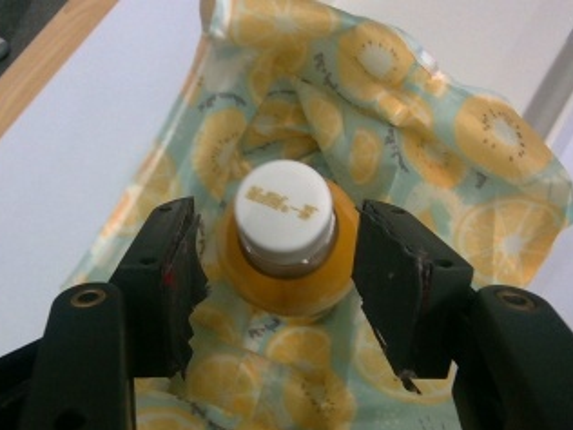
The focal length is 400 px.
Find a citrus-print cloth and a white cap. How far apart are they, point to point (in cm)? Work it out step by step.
Citrus-print cloth: at (316, 87), depth ≈ 23.2 cm
White cap: at (285, 216), depth ≈ 11.6 cm
Gap across the image ≈ 8.3 cm
Depth gap = 23.2 − 11.6 = 11.6 cm
Distance = √(gap across the image² + depth gap²) = √(8.3² + 11.6²) = 14.3 cm
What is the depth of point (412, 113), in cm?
20.5
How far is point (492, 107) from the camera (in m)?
0.20
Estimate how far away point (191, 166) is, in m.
0.20
